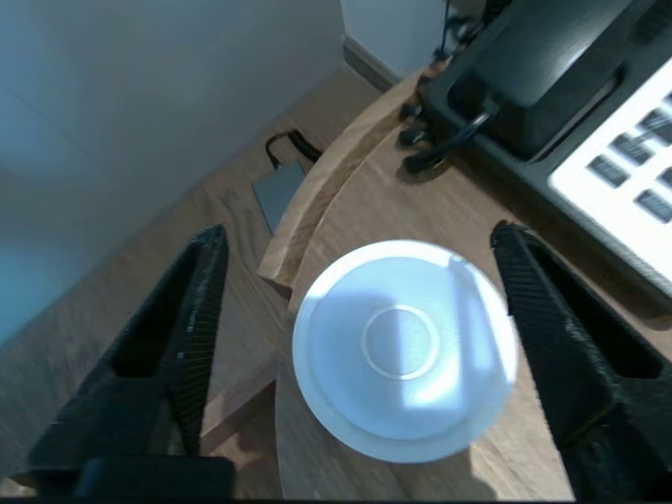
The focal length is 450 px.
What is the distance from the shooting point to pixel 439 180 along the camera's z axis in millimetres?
222

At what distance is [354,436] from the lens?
0.15m

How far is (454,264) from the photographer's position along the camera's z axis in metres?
0.16

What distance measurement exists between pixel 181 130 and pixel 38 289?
0.42 meters

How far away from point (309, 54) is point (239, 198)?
30.4 cm

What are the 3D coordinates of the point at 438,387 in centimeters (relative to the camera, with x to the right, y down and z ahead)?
(3.3, 4.4, 14.9)

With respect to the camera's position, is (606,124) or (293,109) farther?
(293,109)

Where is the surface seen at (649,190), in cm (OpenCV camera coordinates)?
(12.4, -2.5, 18.5)

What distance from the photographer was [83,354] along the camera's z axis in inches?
33.55

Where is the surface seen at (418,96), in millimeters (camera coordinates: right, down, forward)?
(42, -80, 236)

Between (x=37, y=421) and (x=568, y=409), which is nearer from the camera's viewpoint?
(x=568, y=409)

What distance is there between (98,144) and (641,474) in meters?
0.78

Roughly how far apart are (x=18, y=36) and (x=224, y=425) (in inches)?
21.09

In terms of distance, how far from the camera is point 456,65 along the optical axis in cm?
20.9

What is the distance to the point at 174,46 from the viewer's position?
65.4cm

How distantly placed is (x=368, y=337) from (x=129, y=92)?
65.6cm

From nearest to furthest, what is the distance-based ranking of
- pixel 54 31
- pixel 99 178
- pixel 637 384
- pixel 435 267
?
pixel 637 384, pixel 435 267, pixel 54 31, pixel 99 178

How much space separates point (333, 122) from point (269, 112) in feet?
0.42

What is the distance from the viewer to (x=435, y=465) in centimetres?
18.9

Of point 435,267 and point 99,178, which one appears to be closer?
point 435,267

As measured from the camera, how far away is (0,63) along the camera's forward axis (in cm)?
51.6

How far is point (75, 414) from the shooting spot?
6.6 cm

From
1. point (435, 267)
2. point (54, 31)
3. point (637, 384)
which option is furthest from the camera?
point (54, 31)
